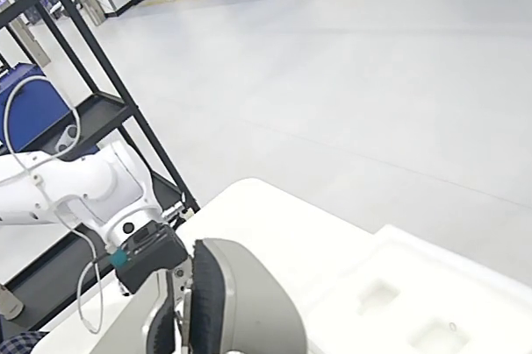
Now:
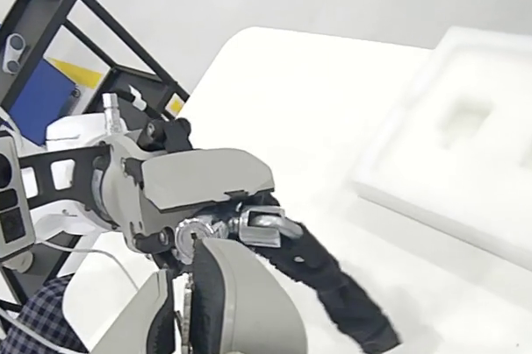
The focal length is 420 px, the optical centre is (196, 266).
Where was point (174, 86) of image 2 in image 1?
[189, 199]
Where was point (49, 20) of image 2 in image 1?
[106, 123]
